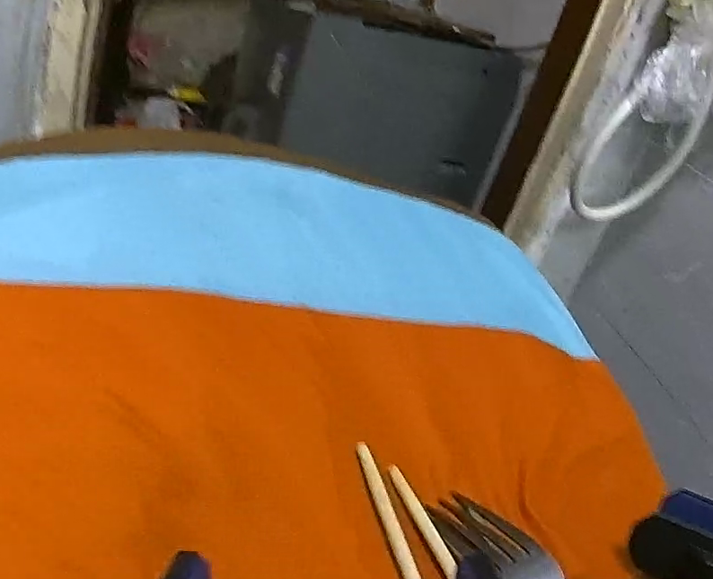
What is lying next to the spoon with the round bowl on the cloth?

There is no round-bowled spoon in view; the metal utensil with prongs is a fork, and it lies beside two thin wooden sticks.

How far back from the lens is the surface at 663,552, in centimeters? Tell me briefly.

I'd say 13.1 centimetres.

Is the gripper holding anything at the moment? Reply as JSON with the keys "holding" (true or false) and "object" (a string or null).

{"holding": false, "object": null}

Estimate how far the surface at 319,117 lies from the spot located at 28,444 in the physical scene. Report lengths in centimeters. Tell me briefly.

approx 96.9 centimetres

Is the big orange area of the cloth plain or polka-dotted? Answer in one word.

Plain

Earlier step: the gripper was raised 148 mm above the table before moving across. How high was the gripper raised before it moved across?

148 mm above the table

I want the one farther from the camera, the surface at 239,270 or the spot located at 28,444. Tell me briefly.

It would be the surface at 239,270.

